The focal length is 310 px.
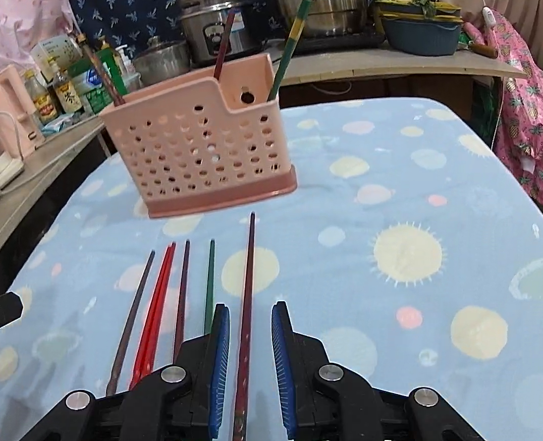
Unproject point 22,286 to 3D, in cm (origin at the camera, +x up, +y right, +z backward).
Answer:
(-8.7, -33.8, -32.1)

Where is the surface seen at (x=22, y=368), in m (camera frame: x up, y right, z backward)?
(-0.152, -0.258, -0.221)

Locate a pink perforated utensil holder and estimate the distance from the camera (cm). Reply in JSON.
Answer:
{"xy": [205, 146], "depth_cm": 30.6}

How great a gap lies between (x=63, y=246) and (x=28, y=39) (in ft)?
3.278

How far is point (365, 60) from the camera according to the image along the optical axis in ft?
2.146

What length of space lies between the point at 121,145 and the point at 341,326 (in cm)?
28.3

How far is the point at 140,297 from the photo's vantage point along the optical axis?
10.64 inches

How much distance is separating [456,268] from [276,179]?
0.673 ft

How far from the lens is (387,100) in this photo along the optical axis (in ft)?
1.655

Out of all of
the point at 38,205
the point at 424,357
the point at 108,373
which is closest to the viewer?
the point at 424,357

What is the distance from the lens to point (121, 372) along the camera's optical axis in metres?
0.211

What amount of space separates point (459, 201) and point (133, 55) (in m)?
1.348

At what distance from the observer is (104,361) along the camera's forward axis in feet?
0.726

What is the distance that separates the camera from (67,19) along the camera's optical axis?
903mm

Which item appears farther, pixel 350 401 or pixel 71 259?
pixel 71 259

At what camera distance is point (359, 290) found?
0.758ft

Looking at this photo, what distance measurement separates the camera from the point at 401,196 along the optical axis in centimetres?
30.1

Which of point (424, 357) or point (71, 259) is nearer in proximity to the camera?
point (424, 357)
